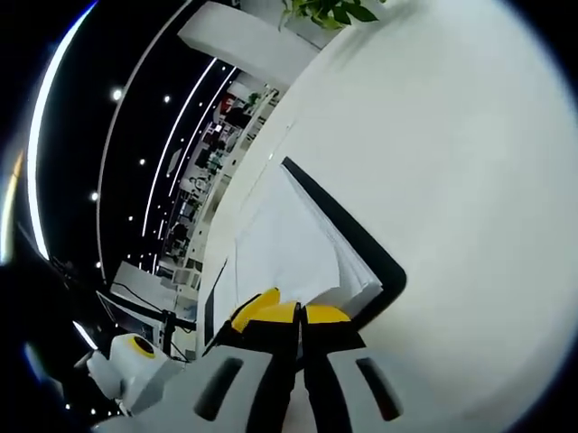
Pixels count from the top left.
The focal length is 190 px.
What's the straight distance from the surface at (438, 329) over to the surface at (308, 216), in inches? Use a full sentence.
In the real scene, the surface at (438, 329) and the surface at (308, 216) are separated by 5.7 inches, point to point.
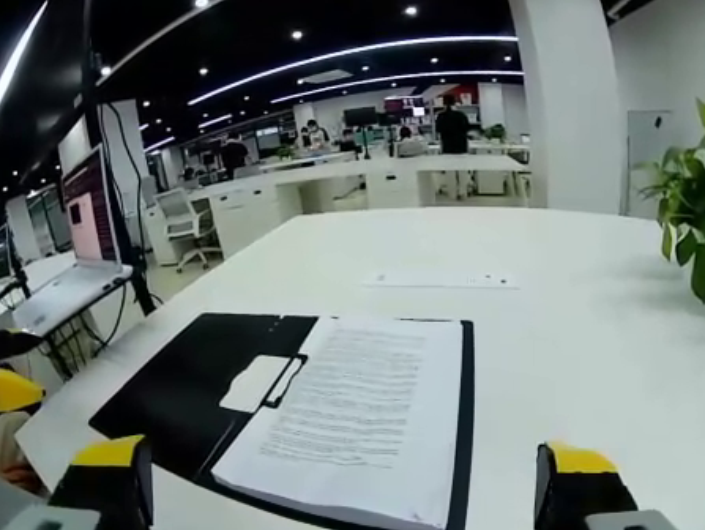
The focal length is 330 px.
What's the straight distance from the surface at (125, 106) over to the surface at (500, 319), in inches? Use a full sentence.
In the real scene, the surface at (125, 106) and the surface at (500, 319) are separated by 217.9 inches, point to point.
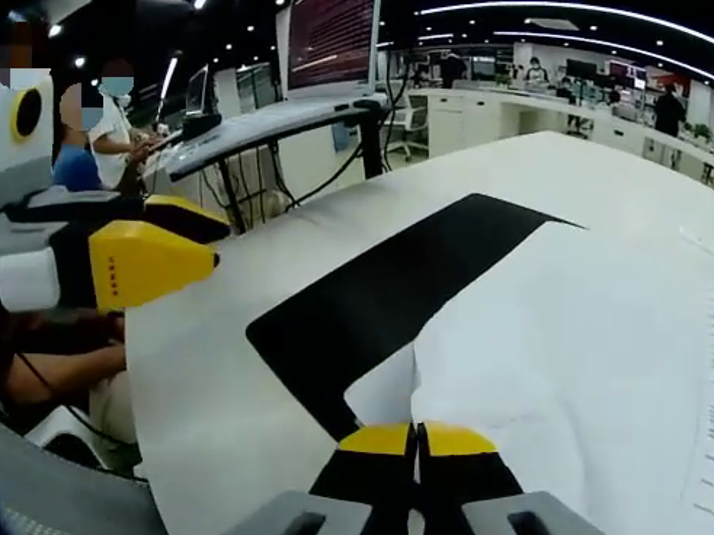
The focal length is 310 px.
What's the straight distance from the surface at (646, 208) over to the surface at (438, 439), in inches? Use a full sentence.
In the real scene, the surface at (646, 208) and the surface at (438, 439) are separated by 19.1 inches, point to point.
